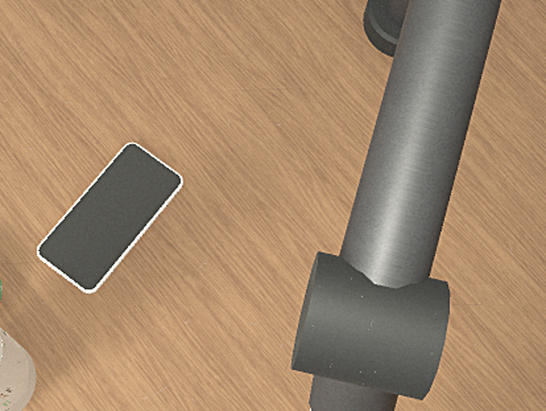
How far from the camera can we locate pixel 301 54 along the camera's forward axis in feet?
3.19

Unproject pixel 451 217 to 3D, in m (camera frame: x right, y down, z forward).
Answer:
(0.178, 0.012, 0.928)

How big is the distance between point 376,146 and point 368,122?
45.5cm

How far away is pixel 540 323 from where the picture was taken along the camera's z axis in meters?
0.90

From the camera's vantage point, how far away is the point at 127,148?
0.92 metres

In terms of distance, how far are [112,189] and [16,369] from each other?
21.2 centimetres

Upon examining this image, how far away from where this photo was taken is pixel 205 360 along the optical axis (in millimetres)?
867

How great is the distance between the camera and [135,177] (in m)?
0.91

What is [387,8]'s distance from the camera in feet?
3.12

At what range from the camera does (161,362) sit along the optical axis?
0.86 meters

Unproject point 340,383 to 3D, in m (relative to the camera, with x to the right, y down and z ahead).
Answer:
(0.037, 0.096, 0.503)

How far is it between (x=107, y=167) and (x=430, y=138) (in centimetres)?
48.5

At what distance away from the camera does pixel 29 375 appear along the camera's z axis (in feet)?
2.69
